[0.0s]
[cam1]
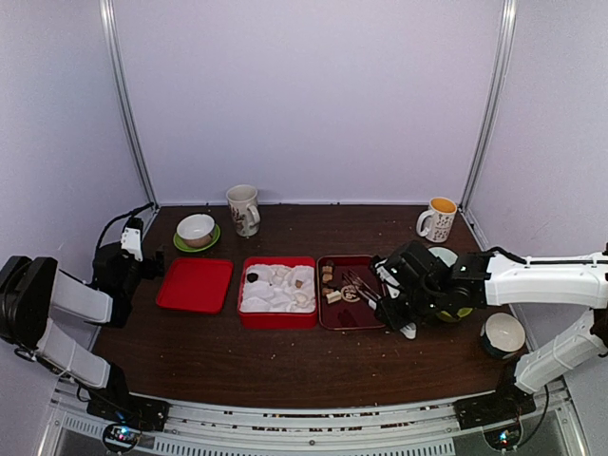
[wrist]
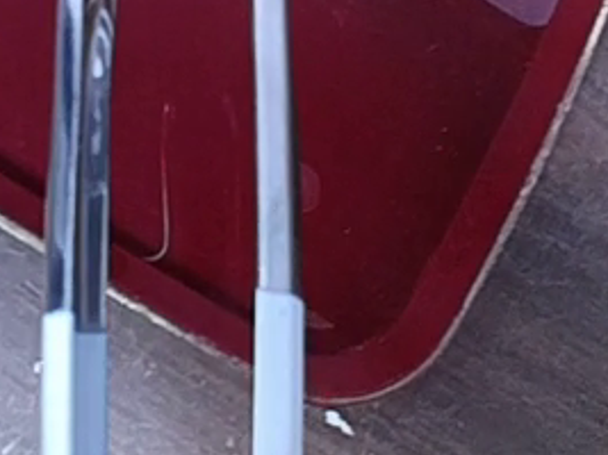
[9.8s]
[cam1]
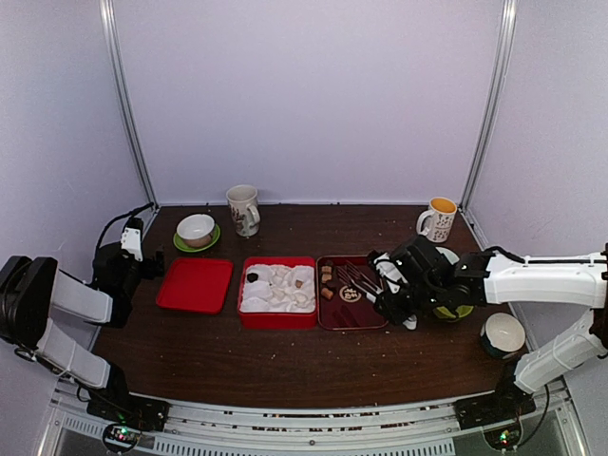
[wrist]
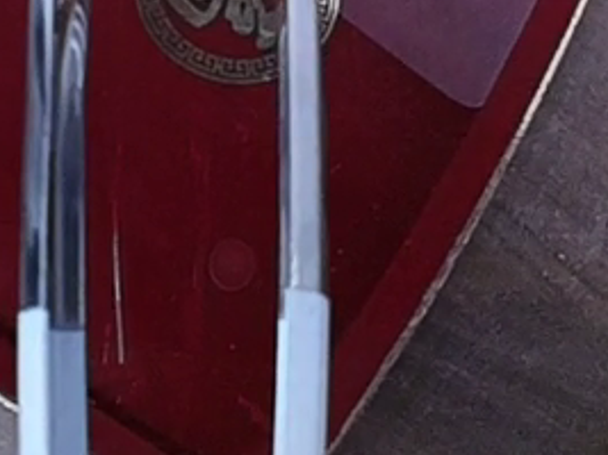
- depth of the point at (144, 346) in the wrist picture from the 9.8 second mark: 186 mm
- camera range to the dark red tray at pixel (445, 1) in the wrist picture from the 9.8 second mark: 209 mm
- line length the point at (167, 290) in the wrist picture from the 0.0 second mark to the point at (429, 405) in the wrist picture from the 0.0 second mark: 74 mm
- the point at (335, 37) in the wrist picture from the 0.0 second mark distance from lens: 192 mm
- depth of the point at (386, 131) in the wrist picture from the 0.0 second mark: 194 mm
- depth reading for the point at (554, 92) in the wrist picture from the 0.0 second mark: 184 mm
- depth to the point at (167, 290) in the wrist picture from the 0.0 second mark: 181 mm
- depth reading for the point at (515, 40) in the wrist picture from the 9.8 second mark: 213 mm
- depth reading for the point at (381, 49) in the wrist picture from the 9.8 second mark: 204 mm
